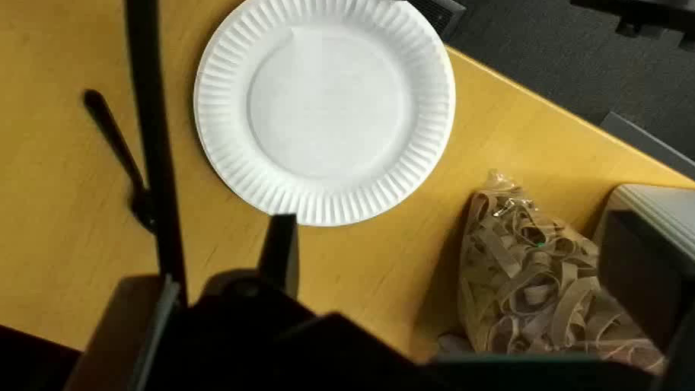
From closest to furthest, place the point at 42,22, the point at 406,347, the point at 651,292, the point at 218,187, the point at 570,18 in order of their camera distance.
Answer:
the point at 651,292 < the point at 42,22 < the point at 218,187 < the point at 406,347 < the point at 570,18

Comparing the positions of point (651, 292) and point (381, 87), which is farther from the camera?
point (381, 87)

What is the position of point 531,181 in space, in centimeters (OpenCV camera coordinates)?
(18.3, -1.4, 55.5)

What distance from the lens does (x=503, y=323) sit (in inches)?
18.64

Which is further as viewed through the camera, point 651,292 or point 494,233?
point 494,233

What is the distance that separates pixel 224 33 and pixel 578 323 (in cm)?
36.9

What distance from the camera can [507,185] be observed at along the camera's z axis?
1.808ft

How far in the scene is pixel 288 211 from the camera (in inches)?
21.17

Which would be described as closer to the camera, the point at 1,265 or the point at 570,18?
the point at 1,265

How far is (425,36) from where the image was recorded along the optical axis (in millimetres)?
484

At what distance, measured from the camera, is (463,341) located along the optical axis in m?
0.62

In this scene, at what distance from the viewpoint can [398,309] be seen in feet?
2.01

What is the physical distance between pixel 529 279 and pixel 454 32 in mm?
952

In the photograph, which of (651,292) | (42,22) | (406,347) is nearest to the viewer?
(651,292)

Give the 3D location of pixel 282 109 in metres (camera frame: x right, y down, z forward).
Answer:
(-0.059, -0.079, 0.505)

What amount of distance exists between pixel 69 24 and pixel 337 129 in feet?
0.80

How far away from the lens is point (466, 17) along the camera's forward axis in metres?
1.29

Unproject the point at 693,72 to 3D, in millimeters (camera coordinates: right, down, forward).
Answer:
(857, -306, 1368)

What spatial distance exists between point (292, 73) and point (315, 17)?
52 millimetres

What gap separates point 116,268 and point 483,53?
3.373 ft

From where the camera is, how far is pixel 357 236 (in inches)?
22.42

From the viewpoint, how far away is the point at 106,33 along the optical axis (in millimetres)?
467

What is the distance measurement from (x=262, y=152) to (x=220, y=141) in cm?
4.0
